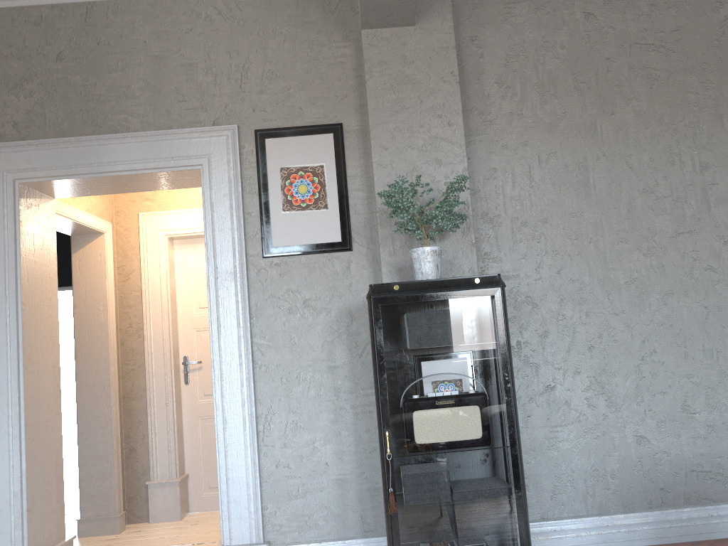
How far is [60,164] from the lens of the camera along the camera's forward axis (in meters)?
3.23

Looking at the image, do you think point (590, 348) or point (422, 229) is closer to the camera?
point (422, 229)

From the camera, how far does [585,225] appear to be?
326 centimetres

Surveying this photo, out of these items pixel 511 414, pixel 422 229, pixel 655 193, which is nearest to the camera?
pixel 511 414

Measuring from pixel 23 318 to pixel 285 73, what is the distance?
1.83 meters

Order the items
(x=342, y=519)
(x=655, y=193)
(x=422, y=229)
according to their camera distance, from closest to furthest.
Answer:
(x=422, y=229), (x=342, y=519), (x=655, y=193)

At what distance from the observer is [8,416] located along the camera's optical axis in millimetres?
3088

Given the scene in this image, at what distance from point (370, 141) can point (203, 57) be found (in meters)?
0.99

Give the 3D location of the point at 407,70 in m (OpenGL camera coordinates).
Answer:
(0.08, 1.00, -3.12)

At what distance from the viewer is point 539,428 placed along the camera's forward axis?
3149 mm

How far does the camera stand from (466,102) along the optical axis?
332 centimetres

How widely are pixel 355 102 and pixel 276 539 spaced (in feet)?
7.35

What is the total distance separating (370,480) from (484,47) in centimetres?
232

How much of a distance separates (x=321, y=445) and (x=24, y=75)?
8.08 feet

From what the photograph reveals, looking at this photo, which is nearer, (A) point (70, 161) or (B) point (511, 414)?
(B) point (511, 414)

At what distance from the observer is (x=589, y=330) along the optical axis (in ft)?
10.5

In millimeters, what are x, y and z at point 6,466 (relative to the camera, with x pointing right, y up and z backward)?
(-1875, -943, -3065)

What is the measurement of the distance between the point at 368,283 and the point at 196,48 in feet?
5.05

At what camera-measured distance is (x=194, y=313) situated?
5.14 meters

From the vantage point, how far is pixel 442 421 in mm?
2535

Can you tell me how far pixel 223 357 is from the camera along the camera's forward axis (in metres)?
3.14

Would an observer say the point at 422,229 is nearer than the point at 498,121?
Yes

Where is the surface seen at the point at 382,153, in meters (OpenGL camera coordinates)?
(-0.04, 0.58, -3.08)
